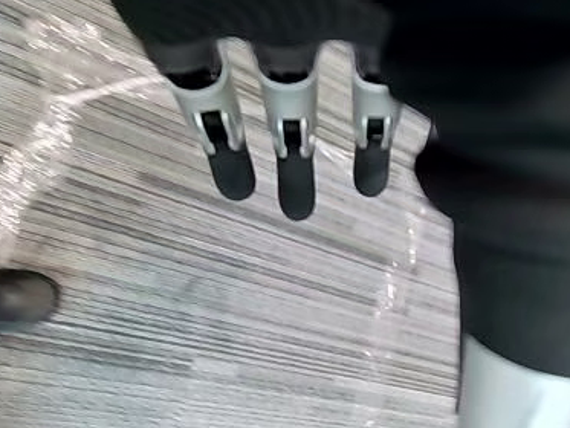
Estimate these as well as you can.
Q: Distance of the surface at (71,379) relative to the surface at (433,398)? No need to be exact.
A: approx. 52 cm
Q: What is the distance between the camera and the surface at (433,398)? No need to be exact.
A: approx. 70 cm
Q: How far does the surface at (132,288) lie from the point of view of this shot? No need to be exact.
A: approx. 56 cm
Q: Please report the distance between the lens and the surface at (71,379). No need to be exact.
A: approx. 53 cm
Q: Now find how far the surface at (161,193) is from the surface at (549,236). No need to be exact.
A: approx. 55 cm
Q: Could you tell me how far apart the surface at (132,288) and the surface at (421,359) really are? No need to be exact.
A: approx. 44 cm
